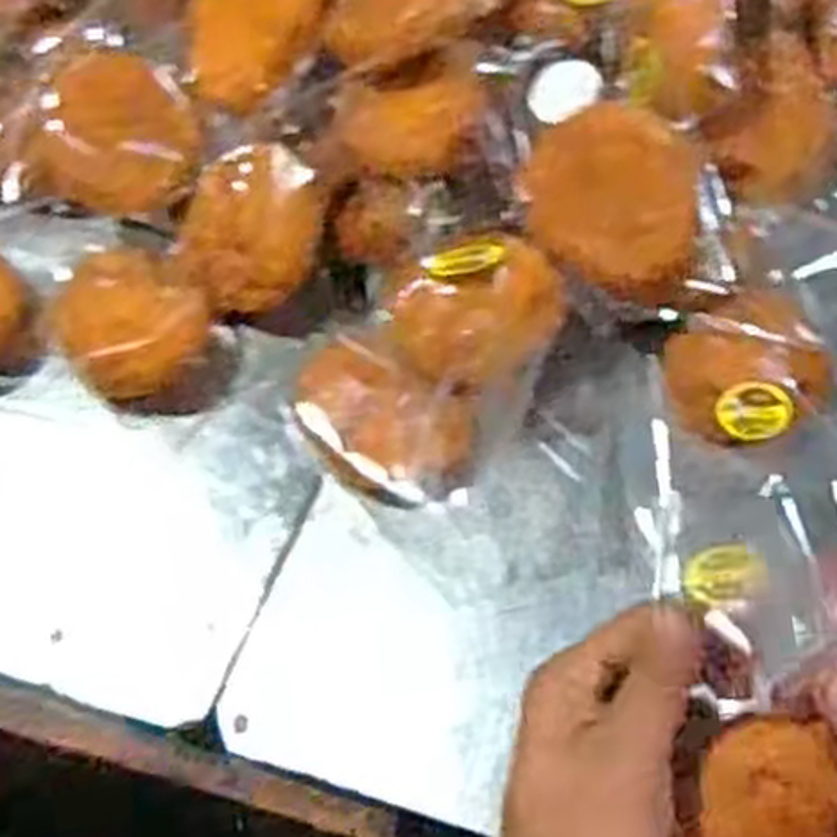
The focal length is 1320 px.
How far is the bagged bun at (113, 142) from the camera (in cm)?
77.4
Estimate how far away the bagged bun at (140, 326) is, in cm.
77.1
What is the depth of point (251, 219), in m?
0.747
